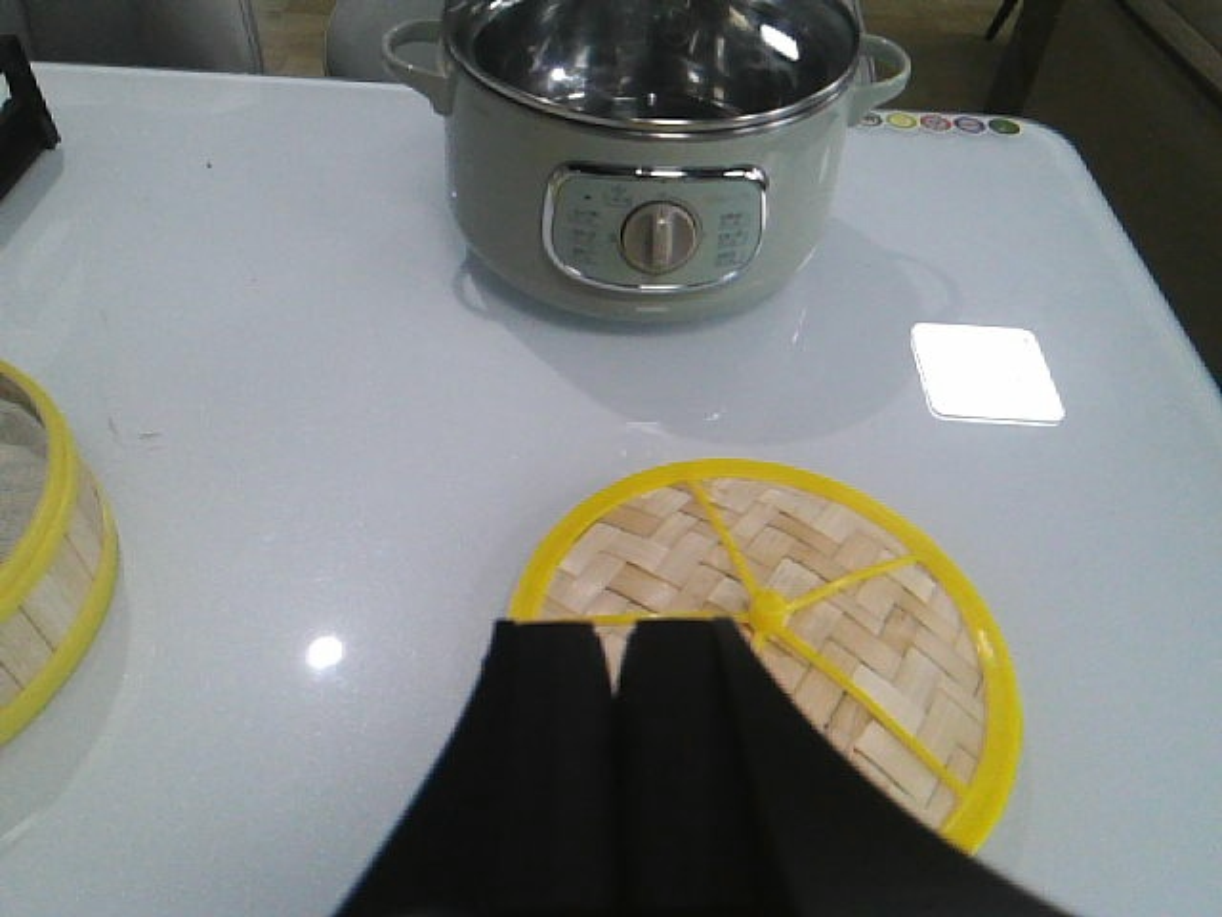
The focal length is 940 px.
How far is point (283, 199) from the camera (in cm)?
66.4
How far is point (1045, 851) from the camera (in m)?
0.383
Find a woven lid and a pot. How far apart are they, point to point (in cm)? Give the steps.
Woven lid: pixel (804, 629), depth ≈ 40.2 cm
Pot: pixel (650, 165), depth ≈ 48.5 cm
Gap across the image ≈ 23.0 cm
Depth gap = 48.5 - 40.2 = 8.3 cm
Distance = sqrt(gap across the image^2 + depth gap^2) = sqrt(23.0^2 + 8.3^2) = 24.5 cm
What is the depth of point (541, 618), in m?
0.416
